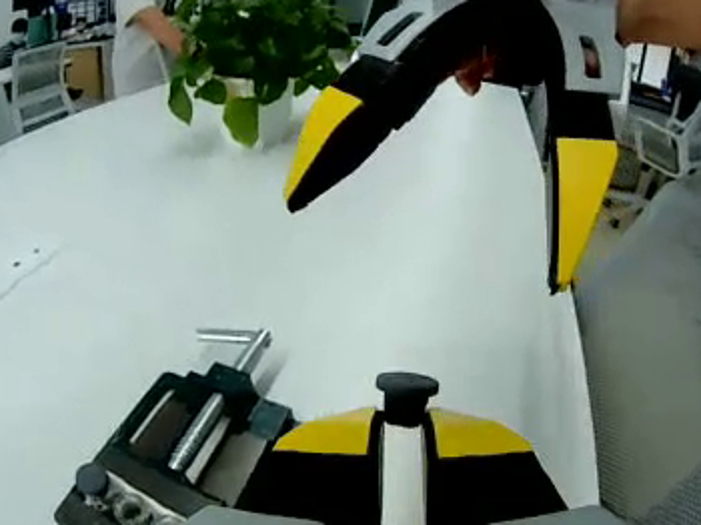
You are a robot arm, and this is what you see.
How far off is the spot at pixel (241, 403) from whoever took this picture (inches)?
It's roughly 10.1 in from the lens.
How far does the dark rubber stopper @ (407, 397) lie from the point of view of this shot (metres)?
Its depth is about 0.122 m.
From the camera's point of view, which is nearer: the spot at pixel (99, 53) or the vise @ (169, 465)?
The vise @ (169, 465) is in front.
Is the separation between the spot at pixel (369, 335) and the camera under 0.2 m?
nope
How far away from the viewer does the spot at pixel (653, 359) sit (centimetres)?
I'd estimate 26.9 cm.
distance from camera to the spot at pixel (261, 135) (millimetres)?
711 mm from the camera.
